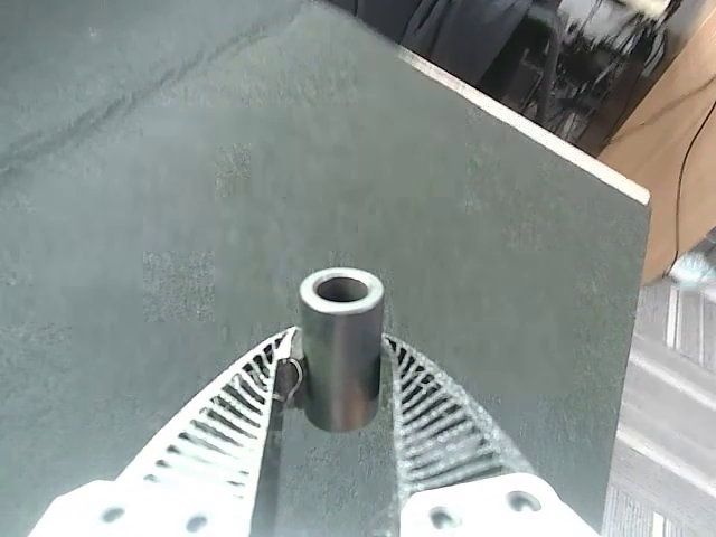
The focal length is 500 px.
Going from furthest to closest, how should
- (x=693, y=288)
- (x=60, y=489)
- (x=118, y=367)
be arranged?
(x=693, y=288)
(x=118, y=367)
(x=60, y=489)

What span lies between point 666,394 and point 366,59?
1241mm

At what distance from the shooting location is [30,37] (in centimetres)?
29.2

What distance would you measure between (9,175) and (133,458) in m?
0.15

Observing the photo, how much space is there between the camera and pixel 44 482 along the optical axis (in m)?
0.17

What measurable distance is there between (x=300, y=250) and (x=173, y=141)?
0.312ft

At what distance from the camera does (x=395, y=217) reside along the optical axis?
294mm

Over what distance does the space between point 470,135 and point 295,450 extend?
263 millimetres

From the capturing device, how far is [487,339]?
0.26 m

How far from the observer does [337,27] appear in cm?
40.8

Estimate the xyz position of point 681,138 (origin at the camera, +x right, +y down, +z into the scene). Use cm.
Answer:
(72.9, -30.7, 118.7)

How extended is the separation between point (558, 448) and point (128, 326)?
0.20 metres

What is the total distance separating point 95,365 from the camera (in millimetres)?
194

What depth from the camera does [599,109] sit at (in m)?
1.62

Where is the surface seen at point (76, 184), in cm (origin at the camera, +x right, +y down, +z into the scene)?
(-14.0, -4.0, 24.1)

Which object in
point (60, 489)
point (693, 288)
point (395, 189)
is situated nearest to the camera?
point (60, 489)

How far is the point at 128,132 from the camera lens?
0.886ft

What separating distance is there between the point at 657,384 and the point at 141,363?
137.1 cm

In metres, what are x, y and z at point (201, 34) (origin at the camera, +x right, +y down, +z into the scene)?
(-0.115, -0.160, 0.346)

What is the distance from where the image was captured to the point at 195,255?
0.778 feet

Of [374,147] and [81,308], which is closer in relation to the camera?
[81,308]

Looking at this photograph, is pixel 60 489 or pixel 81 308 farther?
pixel 81 308

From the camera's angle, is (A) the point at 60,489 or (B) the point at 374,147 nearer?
(A) the point at 60,489
